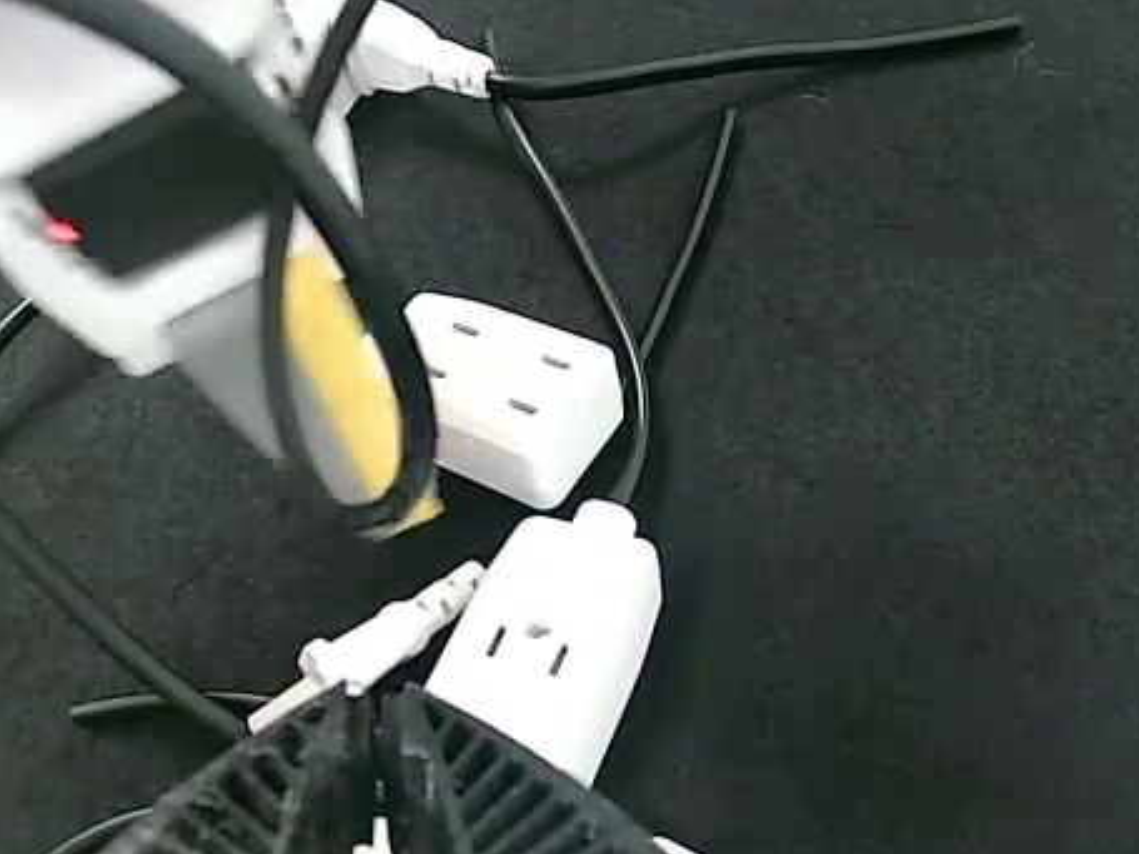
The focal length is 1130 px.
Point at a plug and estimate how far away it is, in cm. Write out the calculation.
Pixel: (526, 391)
Opposite edges: (475, 479), (529, 318)
Size in the image = sqrt((529 - 475)^2 + (479 - 318)^2) = 170 px
True size ≈ 3.4 cm
Depth = focal length * true size / size in the image = 1130 * 3.4 / 170 = 22.6 cm
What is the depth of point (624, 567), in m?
0.200
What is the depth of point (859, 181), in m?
0.251
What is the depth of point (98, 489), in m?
0.244
